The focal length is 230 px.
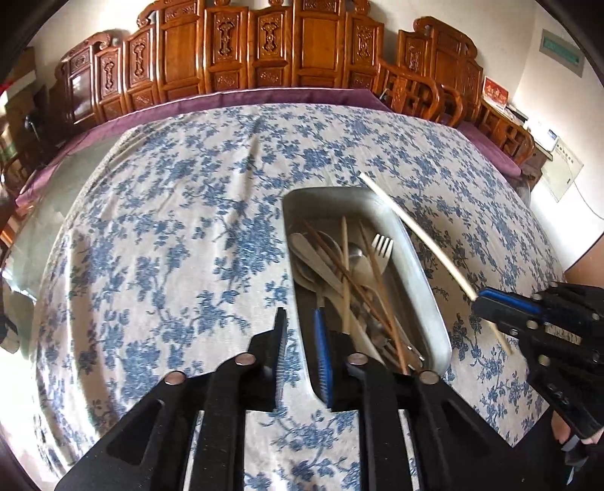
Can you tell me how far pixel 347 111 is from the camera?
0.512 meters

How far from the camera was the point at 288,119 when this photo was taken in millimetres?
449

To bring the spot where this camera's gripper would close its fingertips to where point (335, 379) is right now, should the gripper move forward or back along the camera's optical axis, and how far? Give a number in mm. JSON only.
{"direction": "back", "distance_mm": 58}

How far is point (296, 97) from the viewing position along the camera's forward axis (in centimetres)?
82.6

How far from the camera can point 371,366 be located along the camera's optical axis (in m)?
0.074

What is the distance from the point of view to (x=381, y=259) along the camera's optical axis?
246 mm

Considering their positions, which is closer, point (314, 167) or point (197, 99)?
point (314, 167)

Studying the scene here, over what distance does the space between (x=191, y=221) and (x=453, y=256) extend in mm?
355

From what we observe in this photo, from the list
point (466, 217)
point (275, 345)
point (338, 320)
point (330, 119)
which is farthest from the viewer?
point (330, 119)

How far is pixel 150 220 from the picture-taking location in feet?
0.881

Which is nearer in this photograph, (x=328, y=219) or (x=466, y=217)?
(x=328, y=219)

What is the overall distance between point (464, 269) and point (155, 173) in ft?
1.661

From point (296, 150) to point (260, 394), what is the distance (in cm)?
38.5

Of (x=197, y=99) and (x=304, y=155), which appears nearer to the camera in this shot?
(x=304, y=155)

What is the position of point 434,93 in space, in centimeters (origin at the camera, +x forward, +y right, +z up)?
(57.2, 47.2, 58.1)

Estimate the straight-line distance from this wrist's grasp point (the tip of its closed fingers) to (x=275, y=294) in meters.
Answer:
0.101

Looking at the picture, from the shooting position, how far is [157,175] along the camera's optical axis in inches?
12.75

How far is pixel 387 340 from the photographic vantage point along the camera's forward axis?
20.0 cm

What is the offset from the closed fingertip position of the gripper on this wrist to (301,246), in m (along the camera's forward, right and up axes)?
(0.098, 0.000, 0.045)

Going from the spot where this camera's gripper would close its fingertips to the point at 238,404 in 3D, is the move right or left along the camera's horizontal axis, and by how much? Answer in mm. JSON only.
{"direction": "left", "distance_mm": 19}

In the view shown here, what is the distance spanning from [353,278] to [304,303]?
0.054 meters

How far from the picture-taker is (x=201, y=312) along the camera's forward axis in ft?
0.690

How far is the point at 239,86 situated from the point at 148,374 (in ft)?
4.047

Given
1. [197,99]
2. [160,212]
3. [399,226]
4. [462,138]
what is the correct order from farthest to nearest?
[197,99] > [462,138] > [160,212] > [399,226]

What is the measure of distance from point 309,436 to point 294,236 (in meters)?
0.191

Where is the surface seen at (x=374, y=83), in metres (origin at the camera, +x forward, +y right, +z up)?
(0.945, 0.390, 0.933)

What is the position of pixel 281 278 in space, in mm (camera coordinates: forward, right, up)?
(238, -21, -22)
